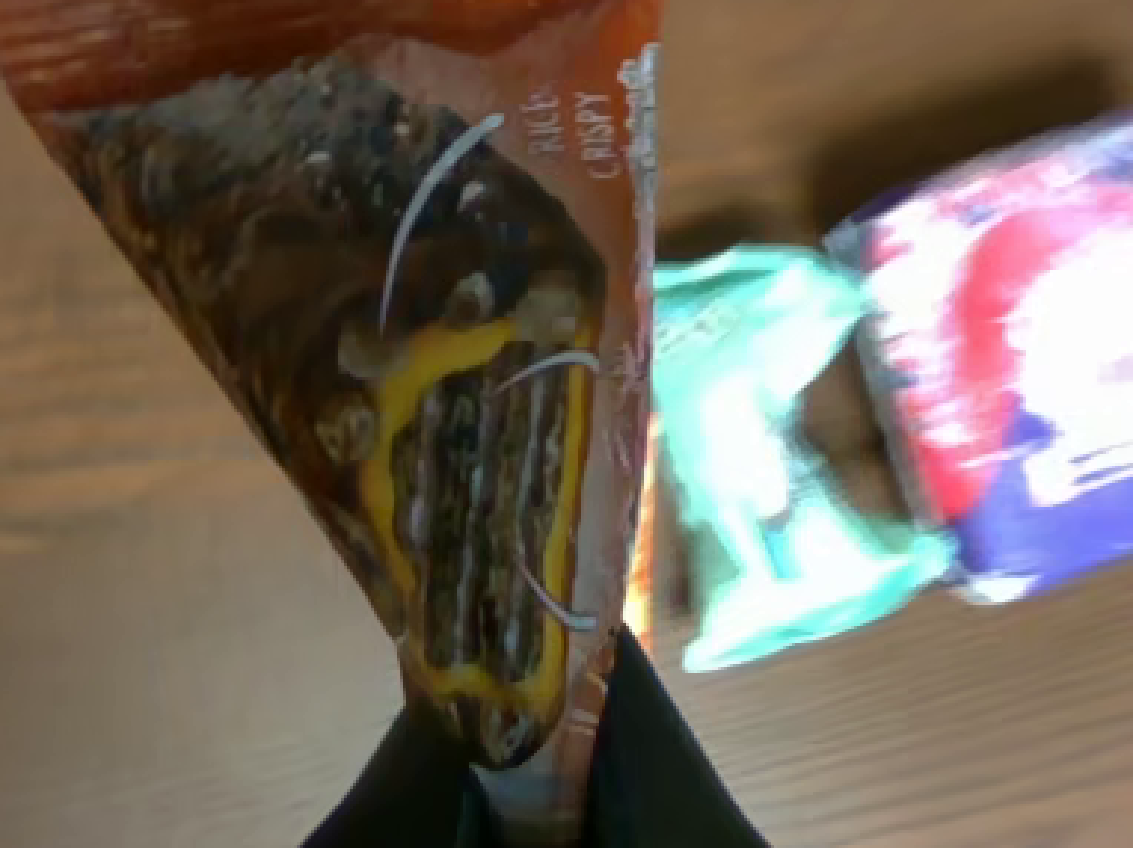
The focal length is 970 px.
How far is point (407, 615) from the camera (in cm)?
6.8
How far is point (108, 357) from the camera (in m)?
0.288
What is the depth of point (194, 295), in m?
0.073
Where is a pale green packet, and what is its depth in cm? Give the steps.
Position in the image: (808, 567)
Opposite edges: (776, 248), (822, 634)
Span in the image = √((822 − 776)² + (634 − 248)²) = 389 px
True span ≈ 11.2 cm
Depth = focal length × true span / span in the image = 970 × 11.2 / 389 = 27.9 cm
